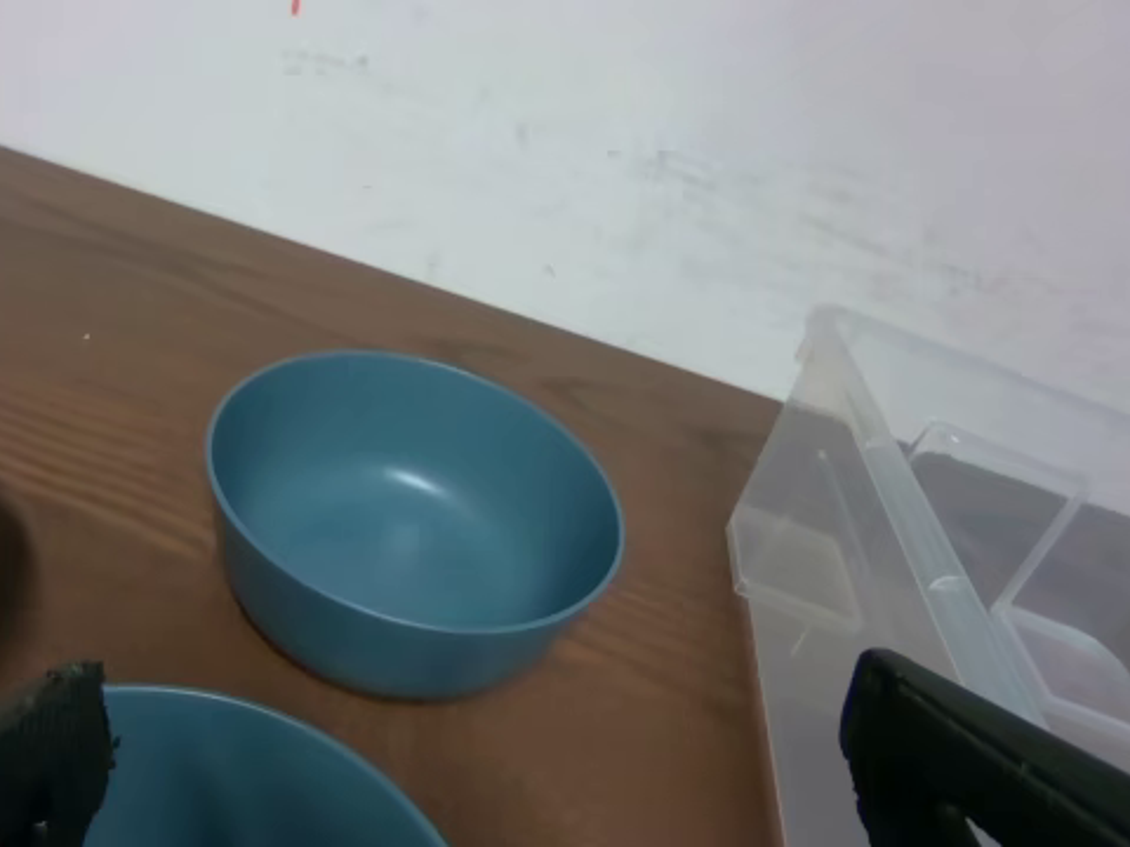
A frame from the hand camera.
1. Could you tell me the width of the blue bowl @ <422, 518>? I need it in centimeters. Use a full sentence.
The blue bowl @ <422, 518> is roughly 16.2 centimeters across.
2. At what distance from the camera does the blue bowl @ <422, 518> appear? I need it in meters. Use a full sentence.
The range from the camera to the blue bowl @ <422, 518> is 0.374 meters.
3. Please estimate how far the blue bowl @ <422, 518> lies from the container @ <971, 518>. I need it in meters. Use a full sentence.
The blue bowl @ <422, 518> and the container @ <971, 518> sit about 0.313 meters from each other.
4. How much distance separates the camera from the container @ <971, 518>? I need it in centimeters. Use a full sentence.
From the viewpoint of this photo, the container @ <971, 518> is 42.9 centimeters away.
